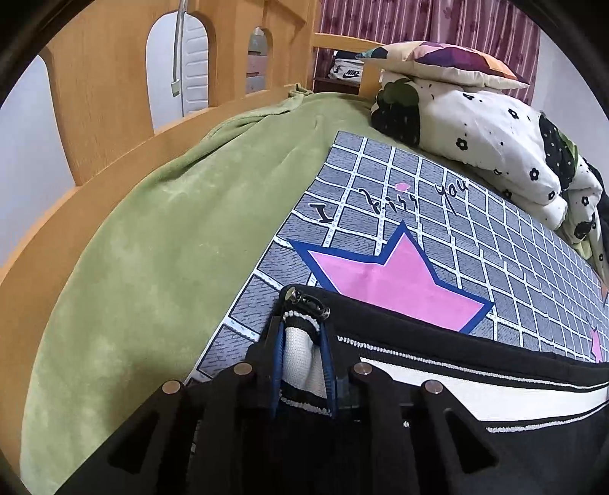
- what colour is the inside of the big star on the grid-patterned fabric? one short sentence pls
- The inside of the big star is pink.
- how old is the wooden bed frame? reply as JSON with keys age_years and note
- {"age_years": null, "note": "can't tell the age from a photo"}
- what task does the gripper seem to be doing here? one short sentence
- It seems to be handling a black and white striped fabric item on a bed, maybe to fold or move it.
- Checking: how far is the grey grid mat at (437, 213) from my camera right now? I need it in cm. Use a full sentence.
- From the look of it, the grey grid mat at (437, 213) is 24.8 centimeters from the camera.
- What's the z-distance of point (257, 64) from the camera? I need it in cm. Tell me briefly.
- Looking through the camera, point (257, 64) is about 37.9 centimeters away.
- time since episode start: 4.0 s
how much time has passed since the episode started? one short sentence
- 4.0 s have passed since the episode started.
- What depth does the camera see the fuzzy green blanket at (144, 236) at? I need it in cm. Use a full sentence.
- The photo places the fuzzy green blanket at (144, 236) at a depth of 16.9 centimeters.
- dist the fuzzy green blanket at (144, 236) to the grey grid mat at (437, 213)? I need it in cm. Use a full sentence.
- A straight line from the fuzzy green blanket at (144, 236) to the grey grid mat at (437, 213) would be 31.4 centimeters long.
